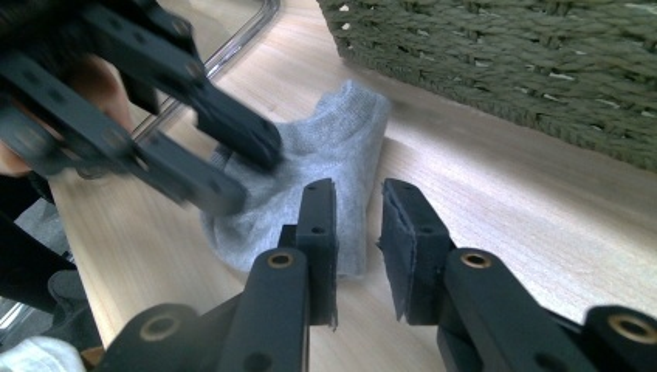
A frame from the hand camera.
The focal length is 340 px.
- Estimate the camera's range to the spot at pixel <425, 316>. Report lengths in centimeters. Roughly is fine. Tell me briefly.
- 7 cm or so.
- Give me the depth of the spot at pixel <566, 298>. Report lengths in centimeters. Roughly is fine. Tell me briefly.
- Somewhere near 11 cm.
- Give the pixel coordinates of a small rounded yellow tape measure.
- I don't see any small rounded yellow tape measure in this image.
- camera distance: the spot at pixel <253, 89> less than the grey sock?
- No.
